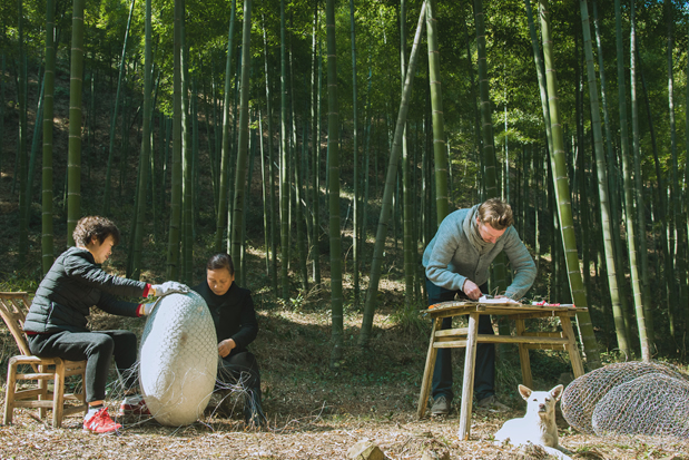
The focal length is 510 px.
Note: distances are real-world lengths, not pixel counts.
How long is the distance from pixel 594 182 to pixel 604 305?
3.93 m

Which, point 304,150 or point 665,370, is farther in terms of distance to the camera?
point 304,150

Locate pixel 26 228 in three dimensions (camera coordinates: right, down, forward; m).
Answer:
(-4.80, -0.02, 7.58)

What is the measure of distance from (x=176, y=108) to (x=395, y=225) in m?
7.68

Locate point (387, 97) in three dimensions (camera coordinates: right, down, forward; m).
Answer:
(0.84, -2.59, 9.96)

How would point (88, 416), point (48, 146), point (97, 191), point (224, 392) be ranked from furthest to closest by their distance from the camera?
point (97, 191)
point (48, 146)
point (224, 392)
point (88, 416)

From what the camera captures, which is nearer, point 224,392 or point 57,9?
point 224,392

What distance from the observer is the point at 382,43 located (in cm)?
900

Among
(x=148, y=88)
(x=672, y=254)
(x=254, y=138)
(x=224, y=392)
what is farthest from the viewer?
(x=254, y=138)

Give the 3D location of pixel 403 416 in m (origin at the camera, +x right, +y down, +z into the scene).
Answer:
(0.35, 1.11, 3.06)

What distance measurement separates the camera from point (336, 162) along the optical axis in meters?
4.28

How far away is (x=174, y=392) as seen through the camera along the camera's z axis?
2.39m

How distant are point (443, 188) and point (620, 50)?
3602 millimetres

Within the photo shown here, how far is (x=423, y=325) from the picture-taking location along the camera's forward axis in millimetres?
5450

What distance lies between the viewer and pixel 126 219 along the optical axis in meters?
11.0

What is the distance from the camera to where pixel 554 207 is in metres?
8.37

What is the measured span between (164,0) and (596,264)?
9267 mm

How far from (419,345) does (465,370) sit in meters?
2.84

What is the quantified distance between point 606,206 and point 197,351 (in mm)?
3711

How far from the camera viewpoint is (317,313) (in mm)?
6794

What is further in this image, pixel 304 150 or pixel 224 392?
pixel 304 150

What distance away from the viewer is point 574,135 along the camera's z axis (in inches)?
469

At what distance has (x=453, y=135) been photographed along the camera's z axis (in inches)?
540
